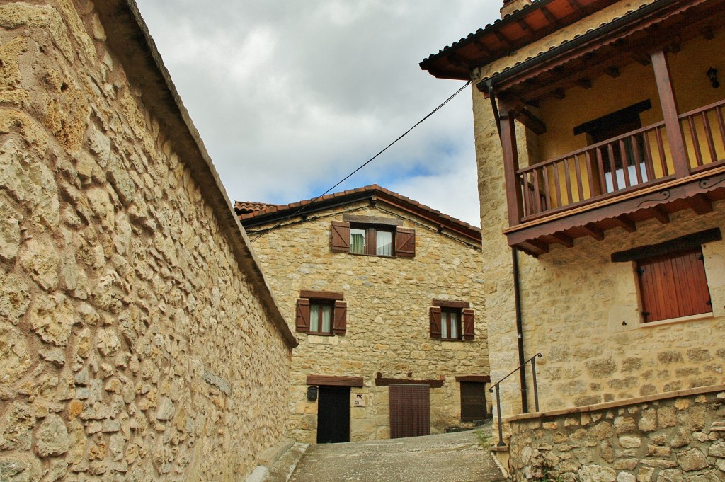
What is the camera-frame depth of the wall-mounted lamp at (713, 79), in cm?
772.3
